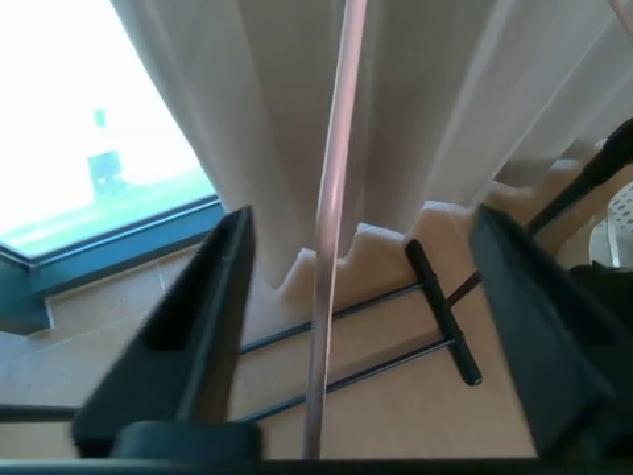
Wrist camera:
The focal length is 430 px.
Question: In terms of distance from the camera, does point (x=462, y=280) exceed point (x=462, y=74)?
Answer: Yes

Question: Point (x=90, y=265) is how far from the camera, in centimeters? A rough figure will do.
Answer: I'd say 116 cm.

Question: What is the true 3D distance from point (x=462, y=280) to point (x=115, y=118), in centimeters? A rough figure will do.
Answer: The distance is about 90 cm.

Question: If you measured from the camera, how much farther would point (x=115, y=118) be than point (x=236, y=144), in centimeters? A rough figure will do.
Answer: Depth difference is 21 cm.

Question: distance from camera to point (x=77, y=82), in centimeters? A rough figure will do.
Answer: It's roughly 74 cm from the lens.

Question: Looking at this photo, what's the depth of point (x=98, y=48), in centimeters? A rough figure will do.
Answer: Point (x=98, y=48) sits about 69 cm away.

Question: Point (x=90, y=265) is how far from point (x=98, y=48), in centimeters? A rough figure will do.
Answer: Just about 65 cm.

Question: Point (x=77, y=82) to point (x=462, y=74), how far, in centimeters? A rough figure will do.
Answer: I'd say 63 cm.

